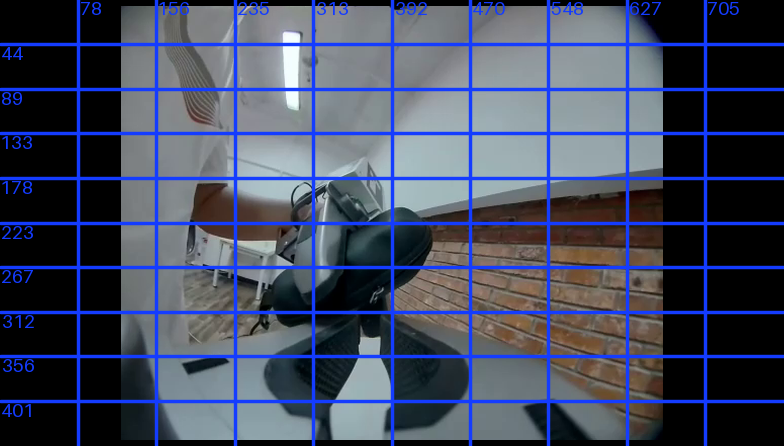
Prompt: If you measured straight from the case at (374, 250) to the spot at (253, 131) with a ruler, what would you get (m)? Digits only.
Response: 3.71

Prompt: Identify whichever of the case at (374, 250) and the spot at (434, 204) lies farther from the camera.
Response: spot at (434, 204)

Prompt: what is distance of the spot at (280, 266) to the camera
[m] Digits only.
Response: 2.13

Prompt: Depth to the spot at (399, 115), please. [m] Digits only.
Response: 1.91

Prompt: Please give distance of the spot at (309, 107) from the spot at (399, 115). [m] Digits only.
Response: 1.55

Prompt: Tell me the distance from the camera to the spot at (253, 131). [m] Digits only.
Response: 2.02

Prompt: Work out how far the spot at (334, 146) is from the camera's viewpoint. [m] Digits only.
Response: 2.81

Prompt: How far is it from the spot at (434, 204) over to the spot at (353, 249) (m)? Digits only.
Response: 0.73

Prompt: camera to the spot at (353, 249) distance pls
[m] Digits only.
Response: 0.11

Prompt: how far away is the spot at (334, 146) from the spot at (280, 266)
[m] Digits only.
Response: 2.53

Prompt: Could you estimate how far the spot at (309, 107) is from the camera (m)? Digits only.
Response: 2.05

